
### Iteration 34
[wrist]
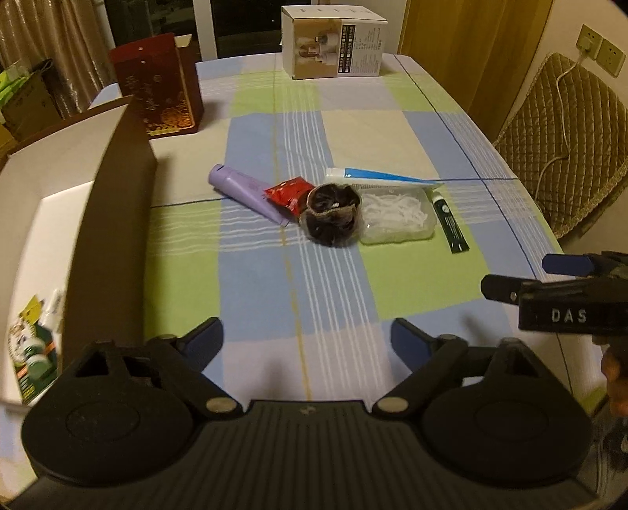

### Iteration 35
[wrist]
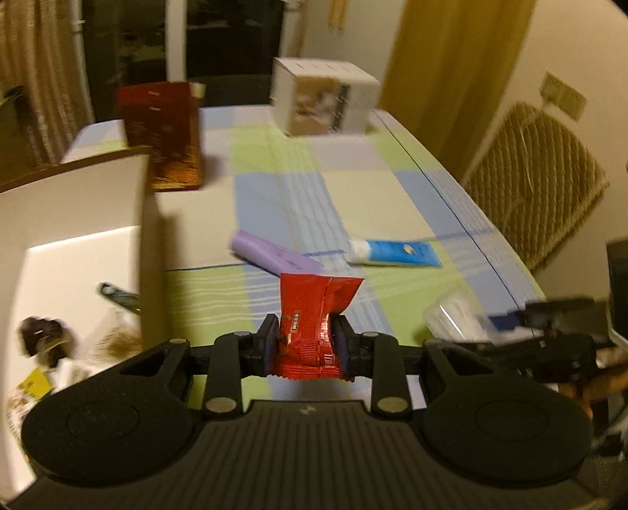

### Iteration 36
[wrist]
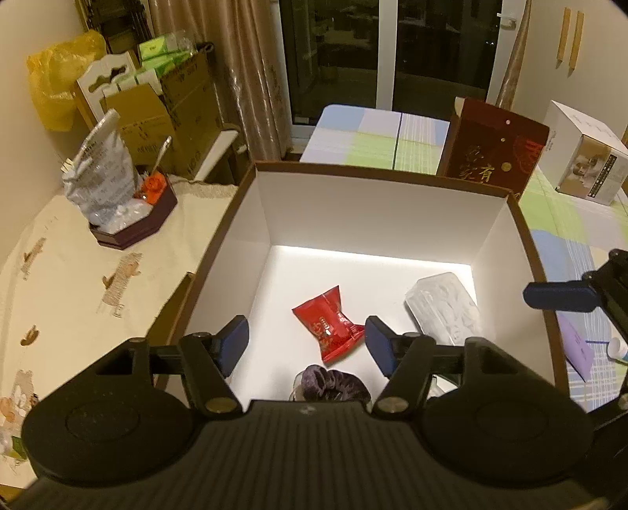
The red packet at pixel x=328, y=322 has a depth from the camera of 25.5 cm.
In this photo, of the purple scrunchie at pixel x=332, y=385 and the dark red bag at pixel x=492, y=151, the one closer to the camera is the purple scrunchie.
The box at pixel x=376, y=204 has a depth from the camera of 25.9 cm.
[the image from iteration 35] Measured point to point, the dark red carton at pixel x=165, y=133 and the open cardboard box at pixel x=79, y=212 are 15.2 cm apart.
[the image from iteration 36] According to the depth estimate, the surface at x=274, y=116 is 137.4 cm from the camera.
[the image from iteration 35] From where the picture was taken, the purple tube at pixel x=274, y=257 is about 32.9 cm away.
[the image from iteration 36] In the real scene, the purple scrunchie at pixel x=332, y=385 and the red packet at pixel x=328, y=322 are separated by 6.3 cm, point to point.
